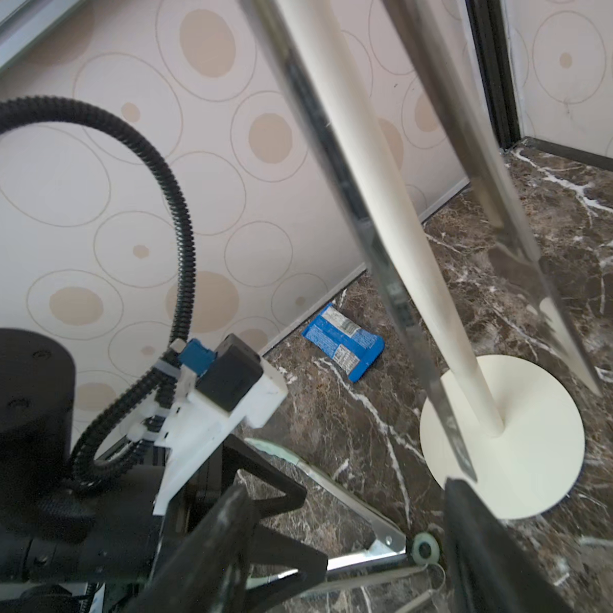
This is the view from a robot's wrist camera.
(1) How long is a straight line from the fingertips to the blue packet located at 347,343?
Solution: Approximately 35.7 centimetres.
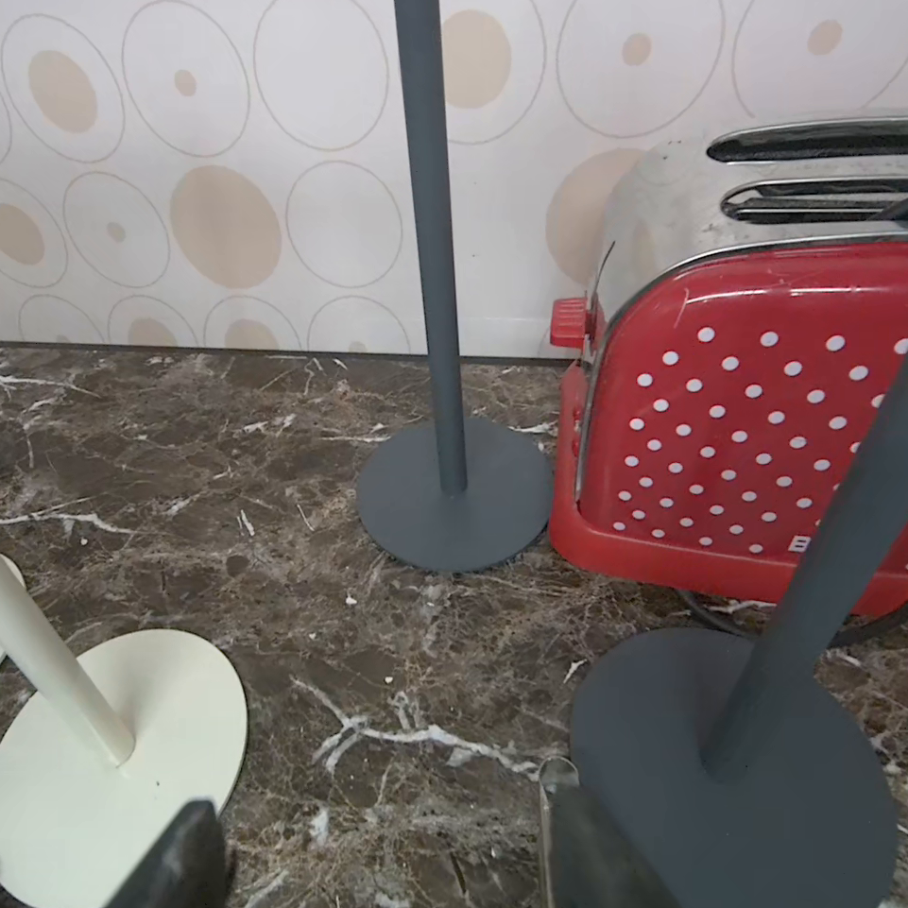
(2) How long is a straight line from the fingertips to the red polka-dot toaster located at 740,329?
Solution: Approximately 24.7 centimetres.
